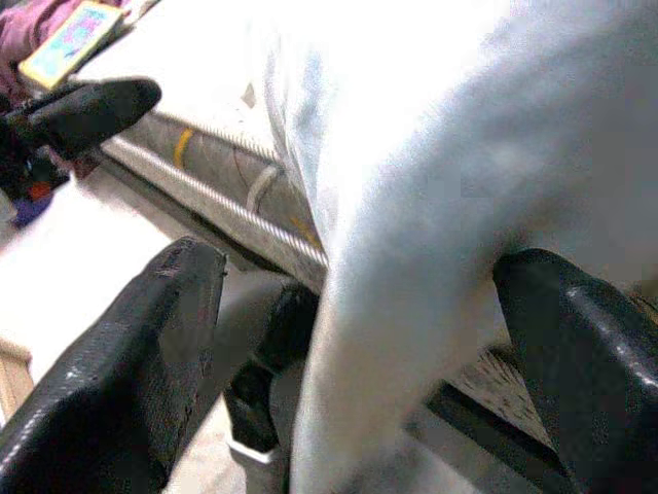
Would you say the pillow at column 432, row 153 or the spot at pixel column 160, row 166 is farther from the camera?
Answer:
Probably the spot at pixel column 160, row 166.
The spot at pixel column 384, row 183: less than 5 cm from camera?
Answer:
No.
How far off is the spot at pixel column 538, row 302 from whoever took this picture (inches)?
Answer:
3.1 in, roughly.
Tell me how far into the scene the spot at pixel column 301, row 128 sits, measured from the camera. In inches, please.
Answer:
Roughly 5.7 in.
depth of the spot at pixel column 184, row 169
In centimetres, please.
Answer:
It's roughly 49.3 cm from the lens.
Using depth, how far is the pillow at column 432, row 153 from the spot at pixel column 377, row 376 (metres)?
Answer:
It comes to 0.065 m.
